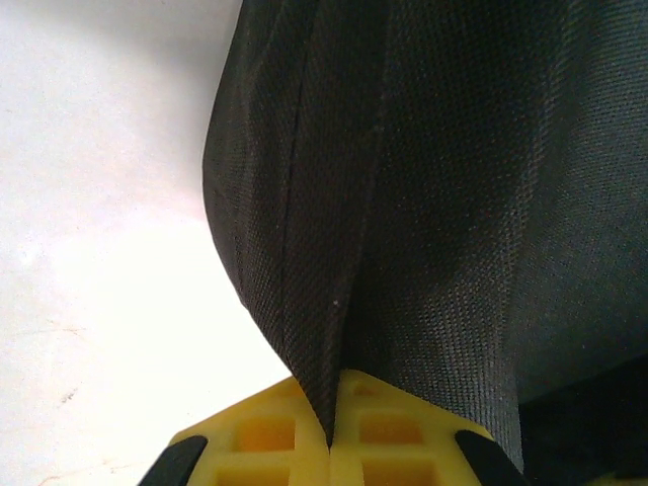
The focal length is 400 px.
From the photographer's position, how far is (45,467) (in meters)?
0.215

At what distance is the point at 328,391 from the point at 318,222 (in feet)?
0.099

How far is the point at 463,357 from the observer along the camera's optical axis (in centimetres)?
8.7

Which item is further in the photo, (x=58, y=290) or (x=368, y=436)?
(x=58, y=290)

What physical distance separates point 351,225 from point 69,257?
0.530 feet

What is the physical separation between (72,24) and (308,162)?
0.134 metres

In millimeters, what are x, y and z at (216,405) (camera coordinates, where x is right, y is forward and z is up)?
(-63, 230, -96)

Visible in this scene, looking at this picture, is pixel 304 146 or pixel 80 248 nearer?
pixel 304 146

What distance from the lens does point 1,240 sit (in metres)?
0.167

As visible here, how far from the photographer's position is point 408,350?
88 mm

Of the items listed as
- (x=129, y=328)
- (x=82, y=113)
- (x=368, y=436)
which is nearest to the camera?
(x=368, y=436)

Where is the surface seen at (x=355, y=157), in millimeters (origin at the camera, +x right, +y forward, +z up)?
(5, 69, 14)

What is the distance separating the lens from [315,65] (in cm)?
7.4

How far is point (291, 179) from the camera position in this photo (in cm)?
7.7

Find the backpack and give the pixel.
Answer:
(456,203)

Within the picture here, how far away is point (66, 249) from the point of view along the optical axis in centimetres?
17.6

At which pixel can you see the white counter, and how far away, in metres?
(100, 203), 0.173 metres

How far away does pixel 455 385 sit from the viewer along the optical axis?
89mm

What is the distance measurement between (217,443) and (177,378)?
0.172m
